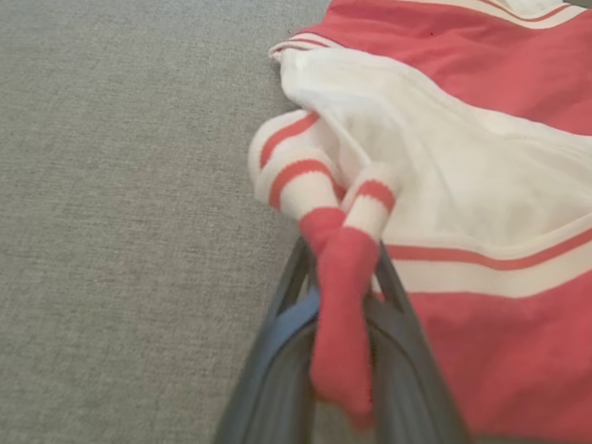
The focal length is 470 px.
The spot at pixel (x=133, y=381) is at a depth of 13cm.
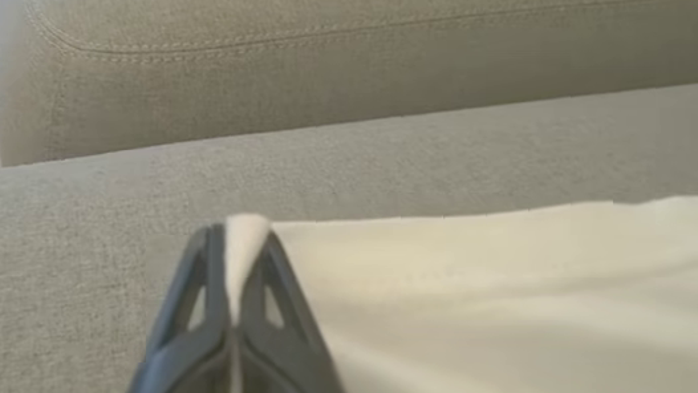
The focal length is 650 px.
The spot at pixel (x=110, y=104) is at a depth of 37cm.
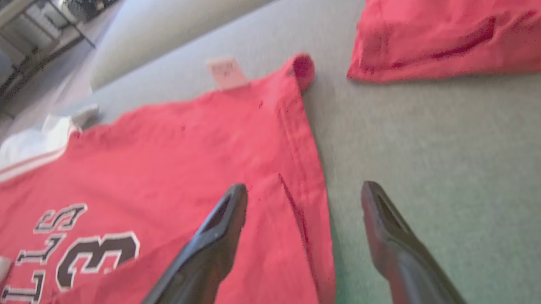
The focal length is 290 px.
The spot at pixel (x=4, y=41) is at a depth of 248cm.
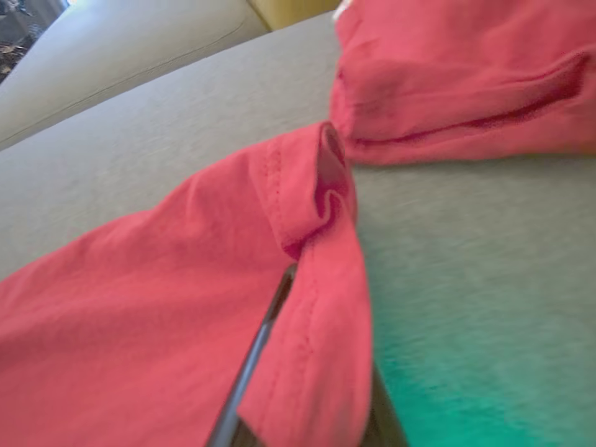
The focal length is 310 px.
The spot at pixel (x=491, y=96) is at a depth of 11cm.
